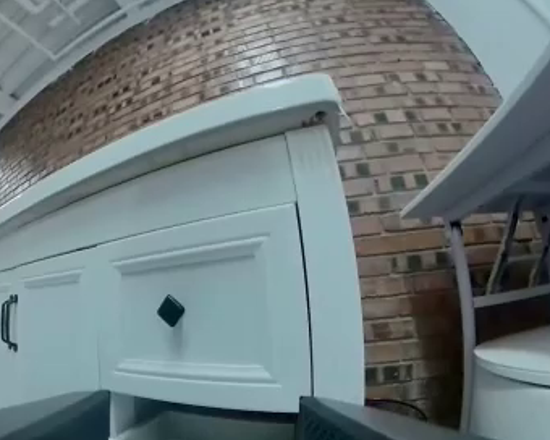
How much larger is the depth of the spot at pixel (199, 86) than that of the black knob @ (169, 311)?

by 77.7 centimetres

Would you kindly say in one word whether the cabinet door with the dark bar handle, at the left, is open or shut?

Shut

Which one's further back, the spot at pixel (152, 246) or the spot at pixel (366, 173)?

The spot at pixel (366, 173), I'd say.

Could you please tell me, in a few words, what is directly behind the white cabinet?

A brick wall

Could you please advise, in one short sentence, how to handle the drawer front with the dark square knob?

Grip the knob firmly and pull it straight out gently, without twisting.

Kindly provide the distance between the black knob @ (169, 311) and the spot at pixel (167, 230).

It comes to 10.1 centimetres.

